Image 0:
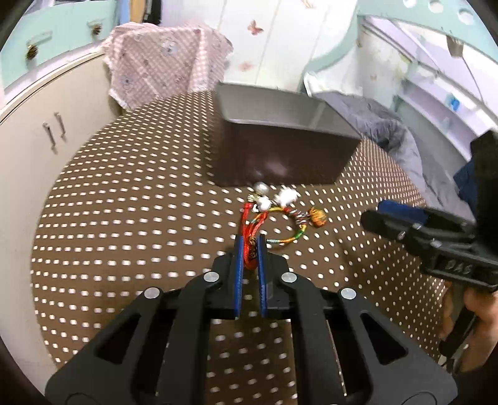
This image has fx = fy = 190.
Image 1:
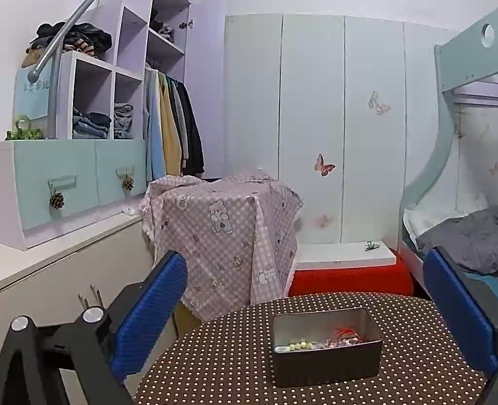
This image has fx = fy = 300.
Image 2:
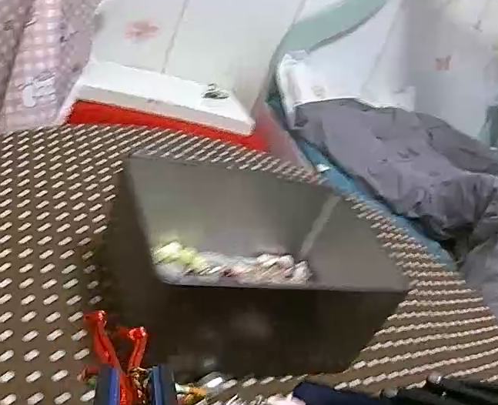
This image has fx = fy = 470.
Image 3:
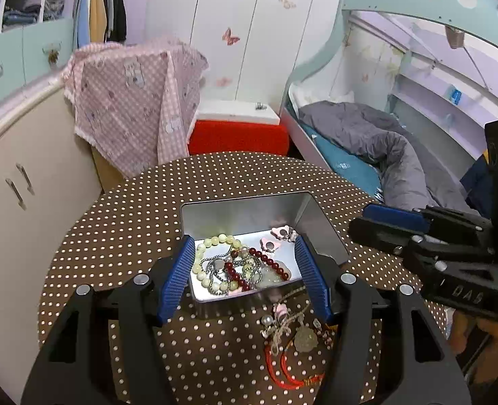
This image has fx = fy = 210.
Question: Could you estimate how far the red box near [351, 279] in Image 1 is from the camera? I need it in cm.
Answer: 148.0 centimetres

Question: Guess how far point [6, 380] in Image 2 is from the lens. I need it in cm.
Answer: 17.2 centimetres

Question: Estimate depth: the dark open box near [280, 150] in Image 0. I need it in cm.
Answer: 15.5 centimetres

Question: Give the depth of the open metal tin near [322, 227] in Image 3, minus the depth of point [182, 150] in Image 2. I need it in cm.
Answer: -20.1 centimetres

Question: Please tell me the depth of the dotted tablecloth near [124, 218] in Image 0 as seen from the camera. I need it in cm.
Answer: 12.9 centimetres

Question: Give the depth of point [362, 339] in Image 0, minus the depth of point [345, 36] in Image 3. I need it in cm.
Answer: -109.9 centimetres

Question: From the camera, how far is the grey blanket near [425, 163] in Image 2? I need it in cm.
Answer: 137.9 centimetres

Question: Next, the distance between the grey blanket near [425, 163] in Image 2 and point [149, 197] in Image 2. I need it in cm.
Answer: 128.0 centimetres

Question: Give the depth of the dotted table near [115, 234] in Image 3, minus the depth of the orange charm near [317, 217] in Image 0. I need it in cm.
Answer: 4.9 centimetres

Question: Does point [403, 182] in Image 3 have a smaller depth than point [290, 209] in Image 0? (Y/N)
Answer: N

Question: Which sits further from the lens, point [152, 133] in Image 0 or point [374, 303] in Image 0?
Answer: Point [152, 133] in Image 0

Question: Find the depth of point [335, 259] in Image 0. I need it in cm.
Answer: 14.6 centimetres

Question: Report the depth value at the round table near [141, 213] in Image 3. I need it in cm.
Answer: 24.5 centimetres

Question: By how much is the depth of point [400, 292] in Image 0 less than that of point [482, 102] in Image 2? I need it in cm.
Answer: 188.3 centimetres

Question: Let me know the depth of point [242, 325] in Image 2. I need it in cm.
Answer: 19.9 centimetres

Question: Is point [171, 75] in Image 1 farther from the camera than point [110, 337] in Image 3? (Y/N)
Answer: Y

